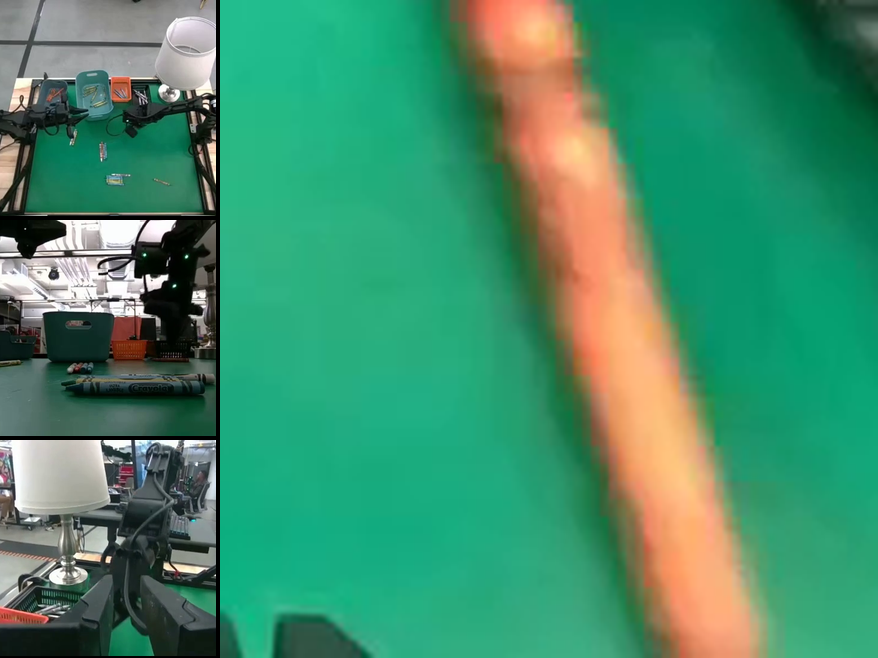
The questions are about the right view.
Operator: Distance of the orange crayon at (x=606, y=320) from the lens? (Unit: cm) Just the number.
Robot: 15.1
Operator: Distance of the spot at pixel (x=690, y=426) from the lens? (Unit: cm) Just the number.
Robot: 15.6
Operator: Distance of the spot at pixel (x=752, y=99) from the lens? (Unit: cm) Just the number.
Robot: 16.2
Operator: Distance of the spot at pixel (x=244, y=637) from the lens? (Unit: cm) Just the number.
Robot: 14.1
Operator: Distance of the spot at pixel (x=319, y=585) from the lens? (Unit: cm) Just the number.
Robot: 14.4
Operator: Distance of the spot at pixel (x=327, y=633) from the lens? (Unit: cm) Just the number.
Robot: 10.2
